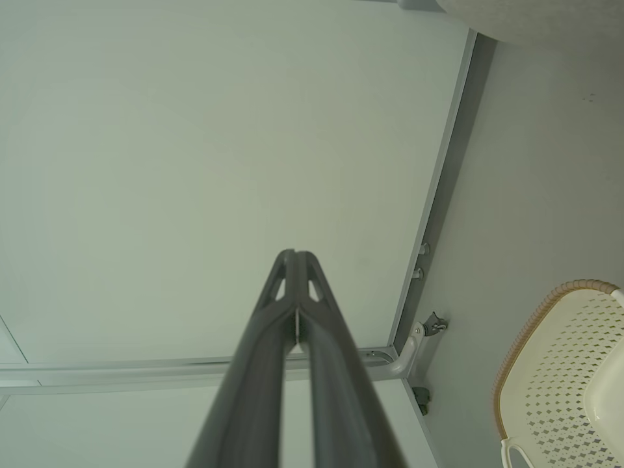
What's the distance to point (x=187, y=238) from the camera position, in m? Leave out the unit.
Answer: 0.774
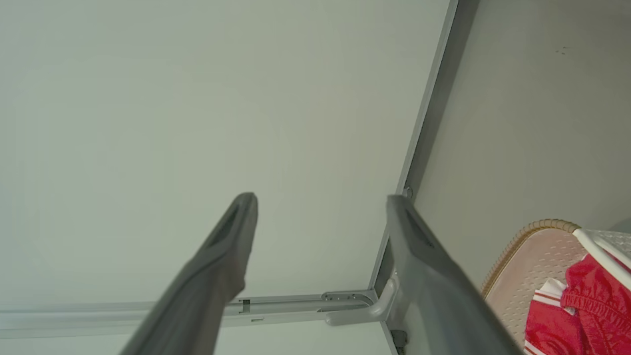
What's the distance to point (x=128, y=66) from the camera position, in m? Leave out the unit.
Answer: 0.637
